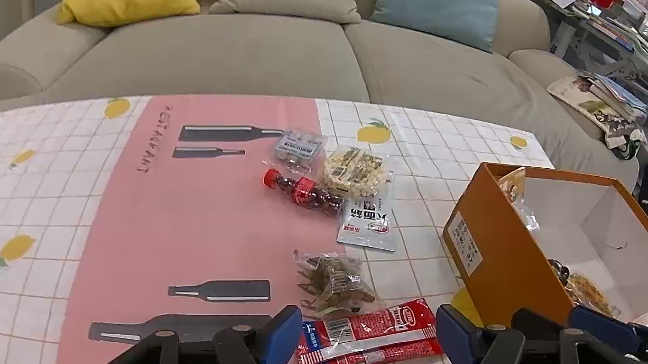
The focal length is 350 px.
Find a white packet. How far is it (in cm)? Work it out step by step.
Location: (367, 216)
Opposite edges: (342, 213), (391, 212)
Apparent size = √((391 − 342)² + (213 − 212)²) = 49 px
Real size ≈ 5.8 cm
Depth = focal length × real size ÷ apparent size = 350 × 5.8 ÷ 49 = 41.4 cm
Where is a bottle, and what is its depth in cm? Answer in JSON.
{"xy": [217, 291], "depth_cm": 30.2}
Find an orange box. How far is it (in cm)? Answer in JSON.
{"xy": [594, 229], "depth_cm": 49.2}
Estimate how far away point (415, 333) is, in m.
0.314
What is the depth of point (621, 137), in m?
0.899
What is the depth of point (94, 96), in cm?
45.9
